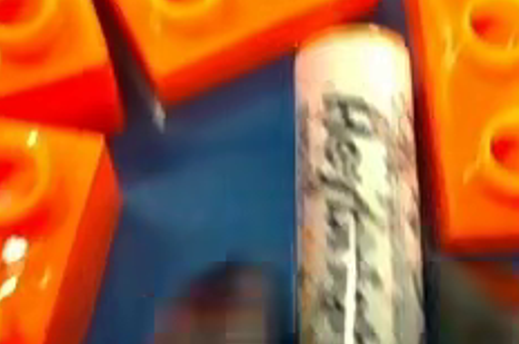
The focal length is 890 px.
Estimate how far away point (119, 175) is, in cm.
11.1
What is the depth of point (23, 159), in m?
0.094
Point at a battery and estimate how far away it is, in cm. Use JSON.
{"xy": [356, 182], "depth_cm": 9.9}
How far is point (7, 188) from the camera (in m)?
0.096
